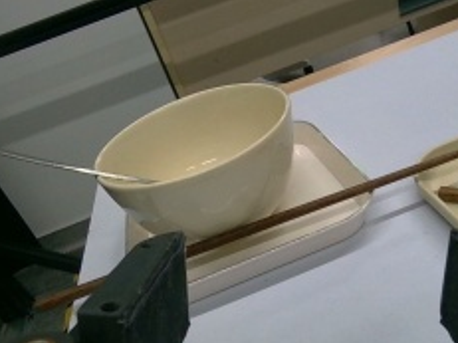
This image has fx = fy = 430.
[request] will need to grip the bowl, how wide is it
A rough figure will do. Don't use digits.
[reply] four inches
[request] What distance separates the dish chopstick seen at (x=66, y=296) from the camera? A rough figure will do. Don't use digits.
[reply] nine inches
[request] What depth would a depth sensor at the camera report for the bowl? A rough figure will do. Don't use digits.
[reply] twelve inches
